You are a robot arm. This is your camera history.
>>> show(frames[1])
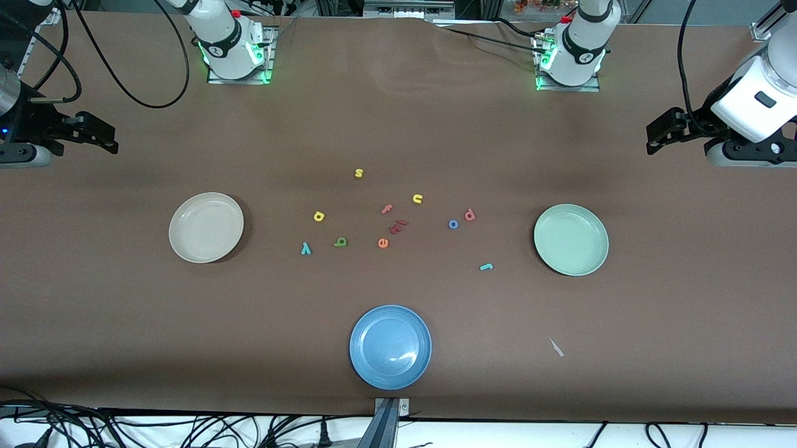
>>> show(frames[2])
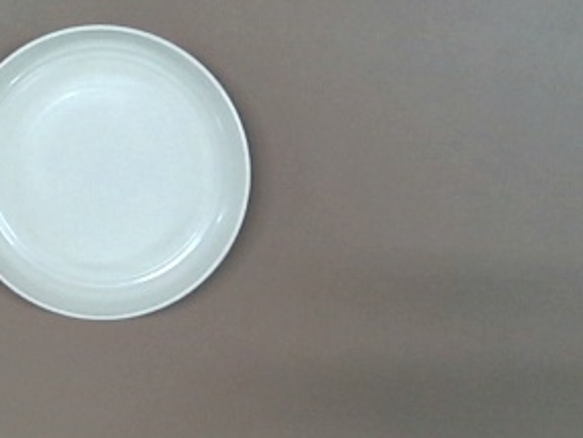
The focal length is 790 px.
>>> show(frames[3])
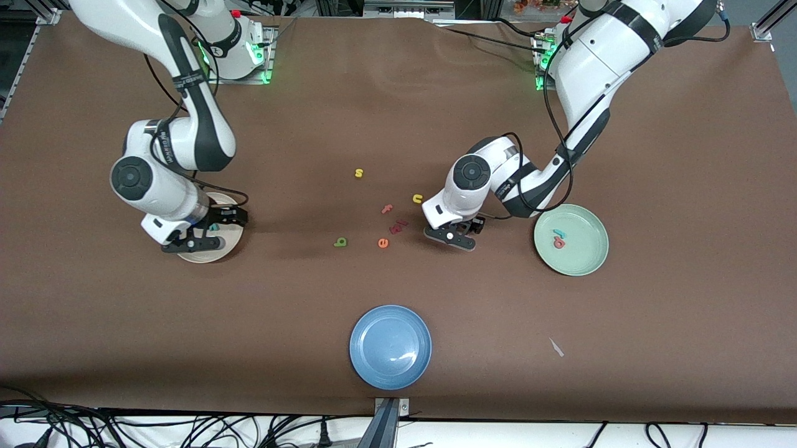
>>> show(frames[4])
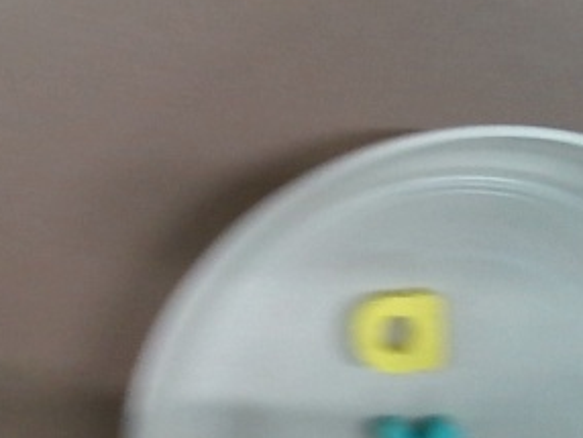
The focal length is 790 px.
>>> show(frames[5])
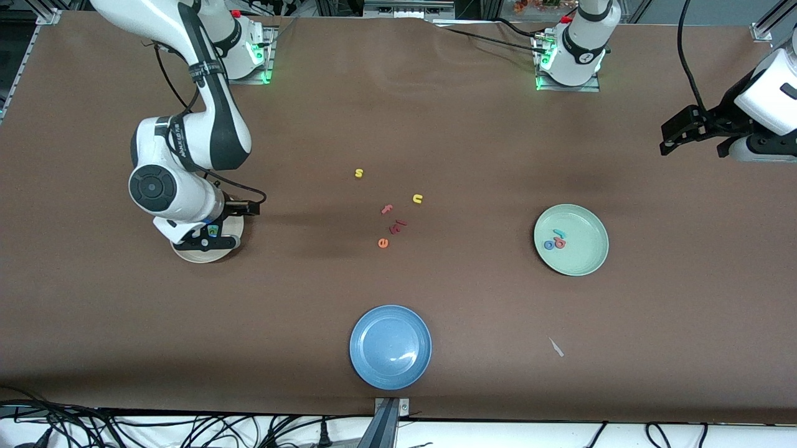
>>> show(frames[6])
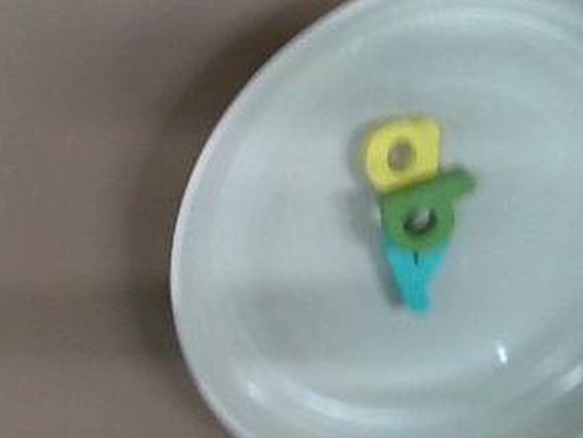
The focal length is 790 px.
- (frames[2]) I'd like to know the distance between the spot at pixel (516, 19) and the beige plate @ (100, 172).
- 30.2 centimeters
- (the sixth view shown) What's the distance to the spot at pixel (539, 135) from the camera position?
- 29.5 centimeters
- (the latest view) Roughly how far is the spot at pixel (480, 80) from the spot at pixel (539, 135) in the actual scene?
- 3.2 centimeters
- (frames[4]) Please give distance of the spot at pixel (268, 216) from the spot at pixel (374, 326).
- 5.1 centimeters
